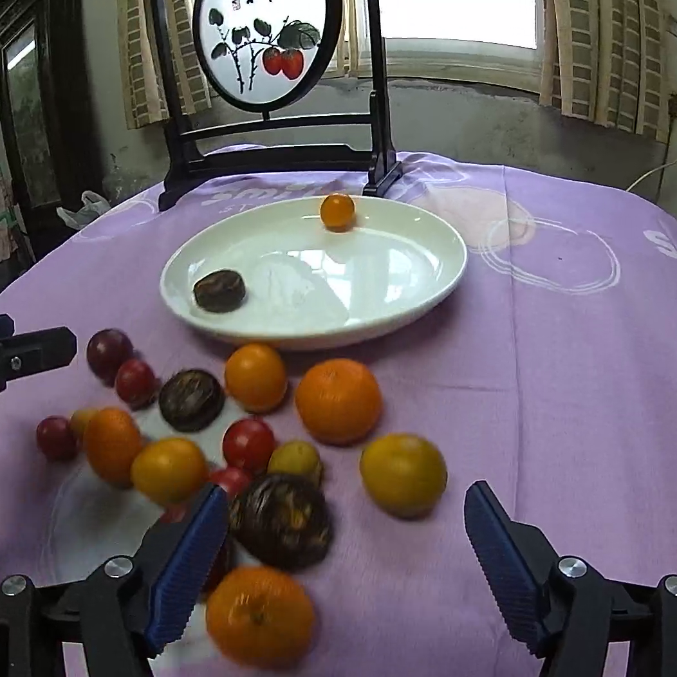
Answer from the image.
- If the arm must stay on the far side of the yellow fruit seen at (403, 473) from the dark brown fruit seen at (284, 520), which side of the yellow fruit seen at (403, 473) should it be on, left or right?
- right
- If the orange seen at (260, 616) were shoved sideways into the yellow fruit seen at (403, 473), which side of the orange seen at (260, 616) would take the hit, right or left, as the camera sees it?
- right
